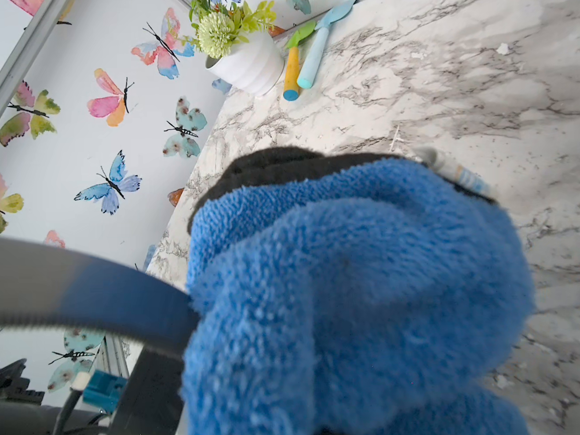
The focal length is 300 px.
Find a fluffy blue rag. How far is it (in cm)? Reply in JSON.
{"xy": [297, 356], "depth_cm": 5.0}
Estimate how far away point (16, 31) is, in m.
0.578
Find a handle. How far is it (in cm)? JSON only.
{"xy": [315, 55], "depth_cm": 47.8}
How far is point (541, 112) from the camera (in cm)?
22.2
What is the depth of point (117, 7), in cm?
66.0
